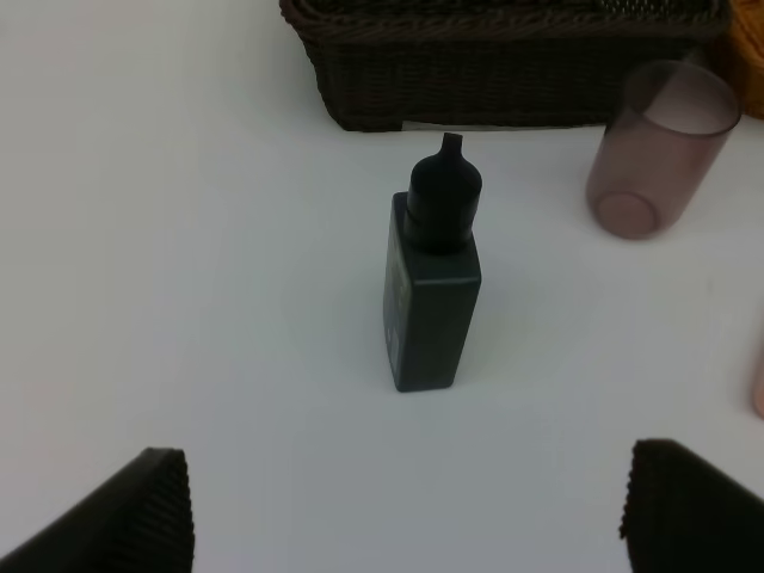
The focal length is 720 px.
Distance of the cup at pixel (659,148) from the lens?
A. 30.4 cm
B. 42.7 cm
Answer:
B
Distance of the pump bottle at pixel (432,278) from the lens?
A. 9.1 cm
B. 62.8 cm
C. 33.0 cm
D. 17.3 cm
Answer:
C
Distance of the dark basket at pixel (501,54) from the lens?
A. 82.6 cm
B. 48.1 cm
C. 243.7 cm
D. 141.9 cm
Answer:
B
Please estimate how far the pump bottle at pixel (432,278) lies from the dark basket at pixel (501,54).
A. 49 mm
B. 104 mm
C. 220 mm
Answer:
C
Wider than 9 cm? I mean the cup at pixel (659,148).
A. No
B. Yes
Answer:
A
